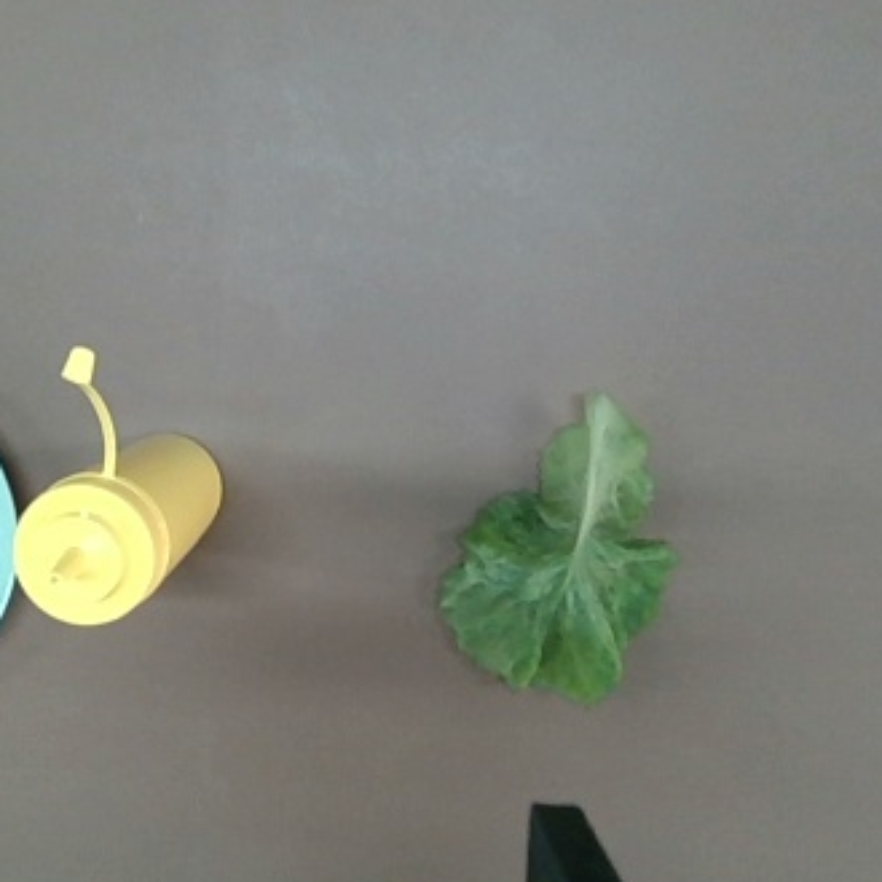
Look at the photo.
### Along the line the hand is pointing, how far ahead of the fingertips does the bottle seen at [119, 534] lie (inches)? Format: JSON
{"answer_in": 10.5}

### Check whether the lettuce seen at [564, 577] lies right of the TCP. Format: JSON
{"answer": true}

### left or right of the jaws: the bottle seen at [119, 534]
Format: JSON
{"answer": "left"}

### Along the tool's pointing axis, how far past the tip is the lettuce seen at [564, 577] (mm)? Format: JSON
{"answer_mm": 394}

